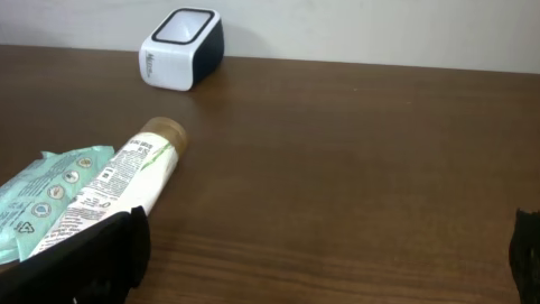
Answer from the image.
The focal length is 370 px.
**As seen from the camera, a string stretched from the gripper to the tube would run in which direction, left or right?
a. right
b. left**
b.

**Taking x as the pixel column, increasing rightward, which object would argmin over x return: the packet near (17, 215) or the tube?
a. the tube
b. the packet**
b.

